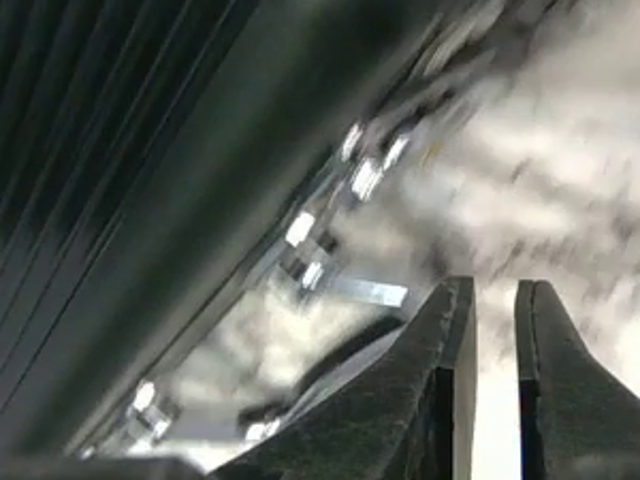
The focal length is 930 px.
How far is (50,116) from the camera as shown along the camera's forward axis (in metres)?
0.161

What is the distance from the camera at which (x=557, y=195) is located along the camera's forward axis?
0.597ft

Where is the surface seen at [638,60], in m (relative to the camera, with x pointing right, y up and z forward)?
(0.056, 0.032, 0.154)

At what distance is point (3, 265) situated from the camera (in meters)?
0.202

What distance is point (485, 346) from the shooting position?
22.0cm

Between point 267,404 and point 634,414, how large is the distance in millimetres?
207

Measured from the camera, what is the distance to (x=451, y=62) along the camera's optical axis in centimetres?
14.9

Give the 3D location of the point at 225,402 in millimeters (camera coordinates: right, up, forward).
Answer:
(-26, -48, 295)

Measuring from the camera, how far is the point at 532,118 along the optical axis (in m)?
0.177

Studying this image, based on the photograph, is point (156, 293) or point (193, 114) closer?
point (193, 114)

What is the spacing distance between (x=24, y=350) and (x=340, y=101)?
12.2cm

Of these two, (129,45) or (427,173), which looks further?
(427,173)

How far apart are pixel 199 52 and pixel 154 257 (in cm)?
4.7

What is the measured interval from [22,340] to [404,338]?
0.123 m

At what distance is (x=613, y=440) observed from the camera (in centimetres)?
8.0

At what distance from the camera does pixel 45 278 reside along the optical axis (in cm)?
19.3

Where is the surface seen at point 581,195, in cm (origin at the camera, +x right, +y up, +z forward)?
(5.2, 0.9, 17.8)

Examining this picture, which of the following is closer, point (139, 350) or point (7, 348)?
point (139, 350)

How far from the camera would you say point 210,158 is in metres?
0.139

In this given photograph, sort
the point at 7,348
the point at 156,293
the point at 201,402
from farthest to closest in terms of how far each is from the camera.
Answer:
the point at 201,402, the point at 7,348, the point at 156,293

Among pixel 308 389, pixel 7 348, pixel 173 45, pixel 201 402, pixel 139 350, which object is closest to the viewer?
pixel 173 45

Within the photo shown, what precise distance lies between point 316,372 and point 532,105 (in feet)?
0.389

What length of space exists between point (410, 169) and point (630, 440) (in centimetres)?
13.1
